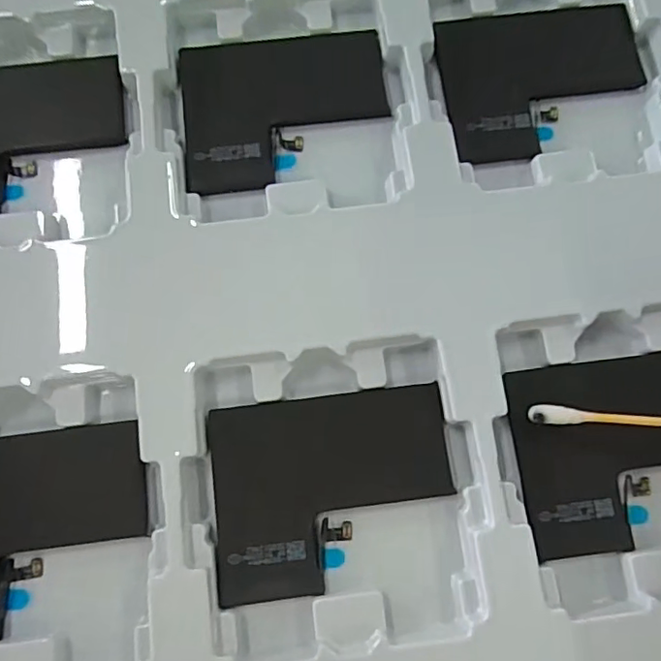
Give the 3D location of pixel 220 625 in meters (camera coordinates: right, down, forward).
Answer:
(-0.033, 0.089, 0.166)

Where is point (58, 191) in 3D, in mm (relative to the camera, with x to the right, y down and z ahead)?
(-101, -52, 203)

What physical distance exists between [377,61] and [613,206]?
103mm

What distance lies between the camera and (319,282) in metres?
0.18

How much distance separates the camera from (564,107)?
21.2 centimetres

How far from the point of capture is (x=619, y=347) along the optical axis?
19.2 cm

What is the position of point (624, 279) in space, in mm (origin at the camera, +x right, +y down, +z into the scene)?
(100, -17, 186)

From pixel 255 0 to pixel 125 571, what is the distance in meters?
0.21

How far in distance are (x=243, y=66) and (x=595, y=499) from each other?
0.20m

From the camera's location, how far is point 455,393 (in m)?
0.18

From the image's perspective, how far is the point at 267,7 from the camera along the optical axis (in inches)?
8.32

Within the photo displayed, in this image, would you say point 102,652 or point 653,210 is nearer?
point 102,652

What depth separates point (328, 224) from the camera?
0.19 meters

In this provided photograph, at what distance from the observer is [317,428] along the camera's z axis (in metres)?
0.40

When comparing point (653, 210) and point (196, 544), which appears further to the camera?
point (653, 210)

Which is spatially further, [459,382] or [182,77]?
[182,77]

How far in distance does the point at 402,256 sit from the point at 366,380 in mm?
43

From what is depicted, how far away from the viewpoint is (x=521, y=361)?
19.1 centimetres

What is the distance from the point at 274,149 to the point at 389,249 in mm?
60

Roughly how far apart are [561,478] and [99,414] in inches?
6.10

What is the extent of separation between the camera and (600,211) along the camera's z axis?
192 mm
